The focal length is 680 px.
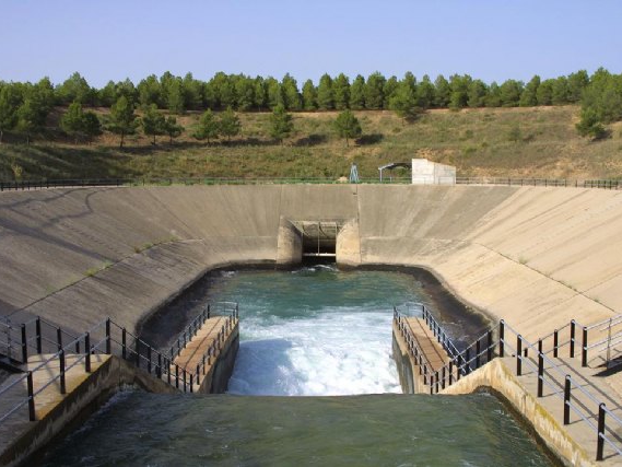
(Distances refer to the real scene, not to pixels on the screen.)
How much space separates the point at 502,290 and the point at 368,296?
26.1 feet

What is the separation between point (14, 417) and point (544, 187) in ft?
151

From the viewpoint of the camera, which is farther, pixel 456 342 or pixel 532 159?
pixel 532 159

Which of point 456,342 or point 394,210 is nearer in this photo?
point 456,342

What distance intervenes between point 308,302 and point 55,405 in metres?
26.5

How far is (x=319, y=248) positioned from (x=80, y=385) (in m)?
42.2

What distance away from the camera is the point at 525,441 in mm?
11853

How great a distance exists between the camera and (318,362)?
26454mm

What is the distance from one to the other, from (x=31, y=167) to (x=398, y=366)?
5197 cm

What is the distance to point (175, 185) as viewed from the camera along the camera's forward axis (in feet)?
197

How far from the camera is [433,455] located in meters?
11.0

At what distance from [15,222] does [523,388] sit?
31223mm

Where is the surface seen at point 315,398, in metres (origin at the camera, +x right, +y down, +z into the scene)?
(0.09, 3.58, 14.74)

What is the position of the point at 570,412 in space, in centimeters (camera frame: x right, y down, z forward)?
(434, 300, 1139)

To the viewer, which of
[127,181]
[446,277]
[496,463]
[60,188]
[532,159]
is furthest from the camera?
[532,159]

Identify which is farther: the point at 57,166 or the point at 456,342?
the point at 57,166

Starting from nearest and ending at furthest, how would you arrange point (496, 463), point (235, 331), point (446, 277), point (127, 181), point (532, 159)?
point (496, 463) < point (235, 331) < point (446, 277) < point (127, 181) < point (532, 159)

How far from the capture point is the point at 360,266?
48977 mm

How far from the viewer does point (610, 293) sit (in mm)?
25934

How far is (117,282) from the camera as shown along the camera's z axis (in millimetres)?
33852

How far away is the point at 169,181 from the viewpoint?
65.4 metres

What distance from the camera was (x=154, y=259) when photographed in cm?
4163

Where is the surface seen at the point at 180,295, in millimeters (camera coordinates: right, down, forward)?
(-7179, 3439, 37483)
